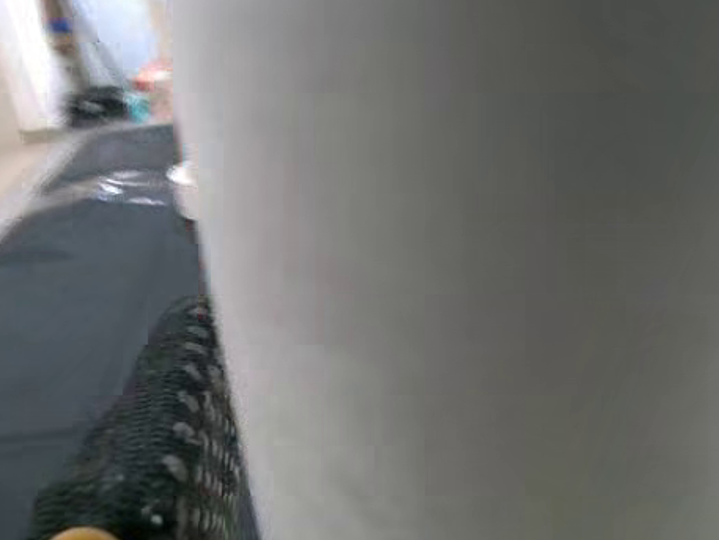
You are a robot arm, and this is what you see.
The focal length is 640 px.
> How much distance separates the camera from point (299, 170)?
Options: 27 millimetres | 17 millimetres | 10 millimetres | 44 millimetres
44 millimetres
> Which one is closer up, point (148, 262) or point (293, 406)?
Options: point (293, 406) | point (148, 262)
point (293, 406)
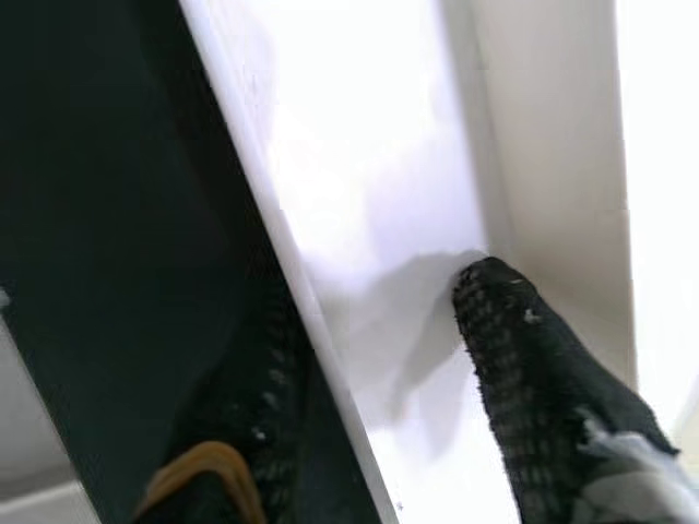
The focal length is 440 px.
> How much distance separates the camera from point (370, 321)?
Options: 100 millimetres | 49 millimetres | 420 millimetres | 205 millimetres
100 millimetres
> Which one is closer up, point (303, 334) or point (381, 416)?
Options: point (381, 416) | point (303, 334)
point (303, 334)
